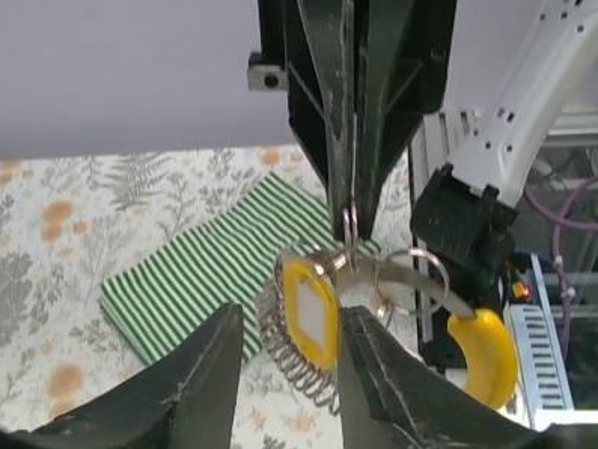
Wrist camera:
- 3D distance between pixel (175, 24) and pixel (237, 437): 53.4 cm
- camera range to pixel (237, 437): 54.0 cm
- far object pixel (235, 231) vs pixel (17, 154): pixel (17, 154)
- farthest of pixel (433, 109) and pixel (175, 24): pixel (175, 24)
